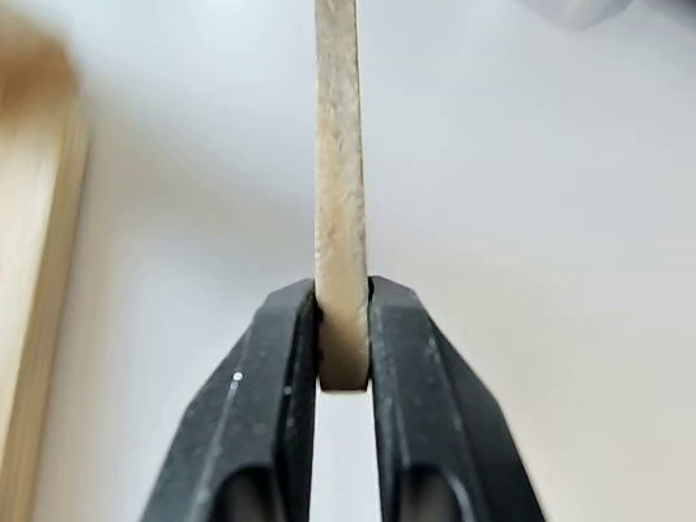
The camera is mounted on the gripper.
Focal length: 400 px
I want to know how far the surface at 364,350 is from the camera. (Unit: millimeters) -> Around 82 mm.
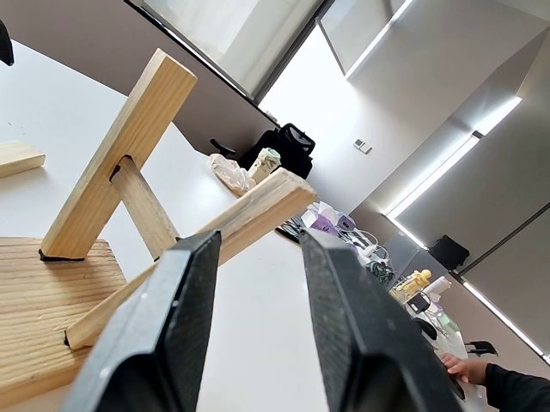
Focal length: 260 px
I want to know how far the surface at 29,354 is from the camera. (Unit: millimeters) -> Around 171 mm.
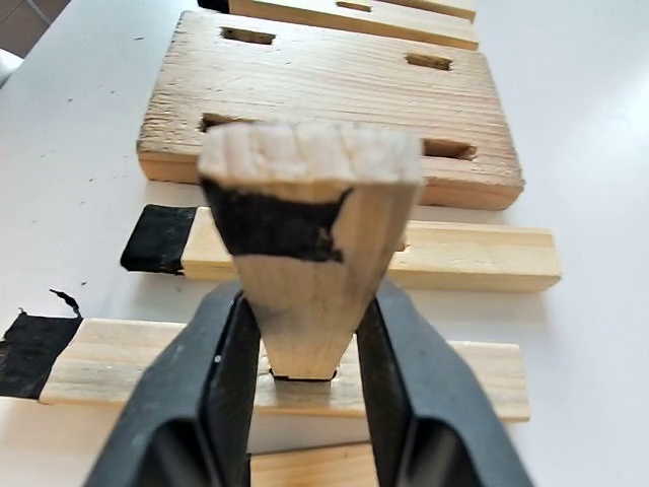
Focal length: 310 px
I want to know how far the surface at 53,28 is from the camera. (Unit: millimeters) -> Around 223 mm.
